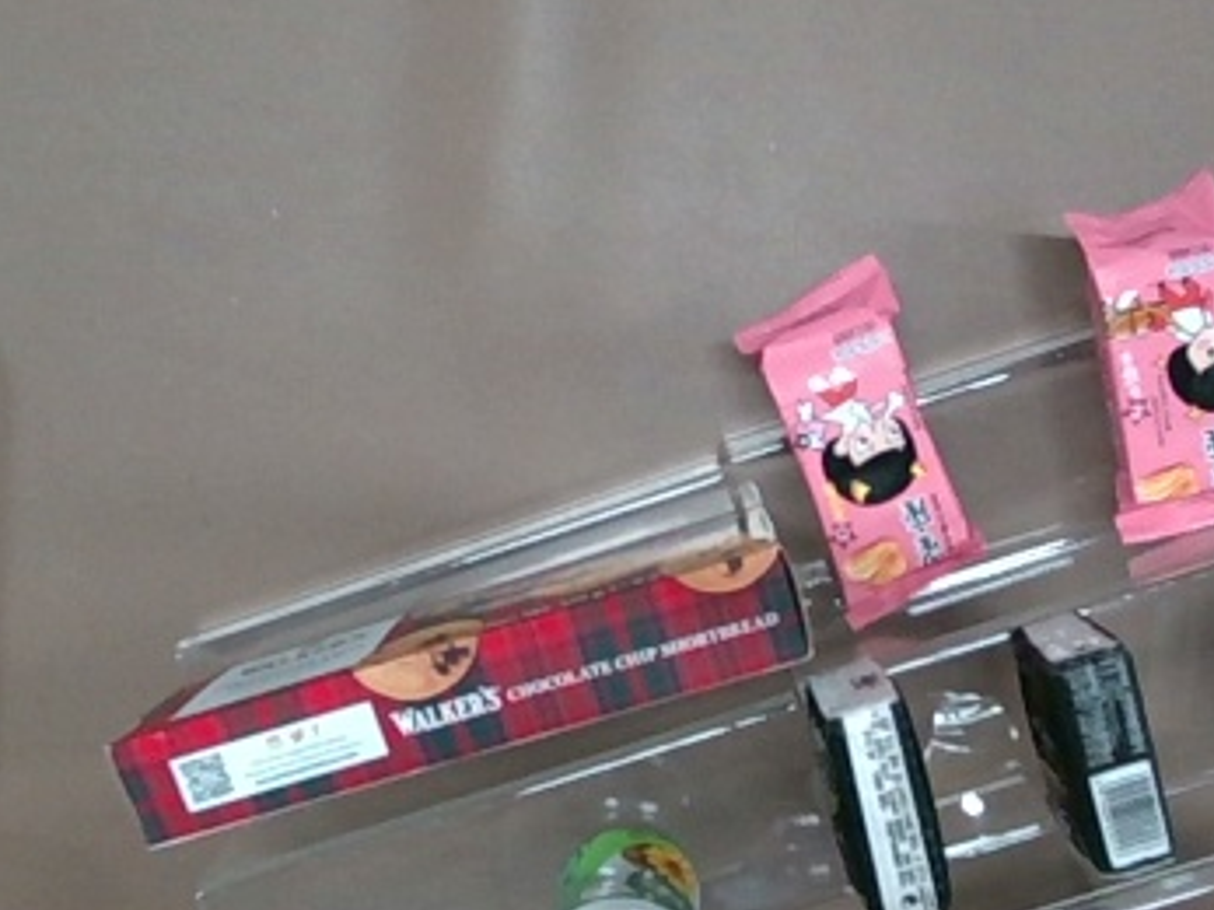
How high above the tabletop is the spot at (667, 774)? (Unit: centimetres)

3.0 centimetres

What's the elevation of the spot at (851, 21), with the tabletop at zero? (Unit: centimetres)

0.0 centimetres

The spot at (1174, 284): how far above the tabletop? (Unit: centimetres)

6.8 centimetres

